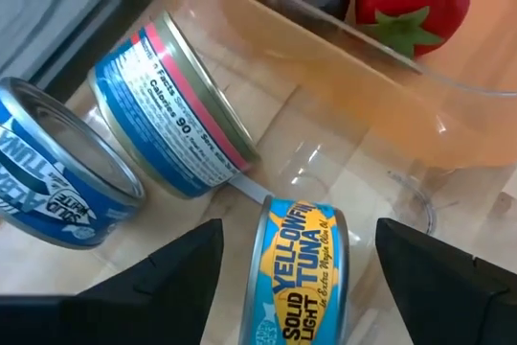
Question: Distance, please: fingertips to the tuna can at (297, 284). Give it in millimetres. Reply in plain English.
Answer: The distance from the fingertips to the tuna can at (297, 284) is 19 millimeters.

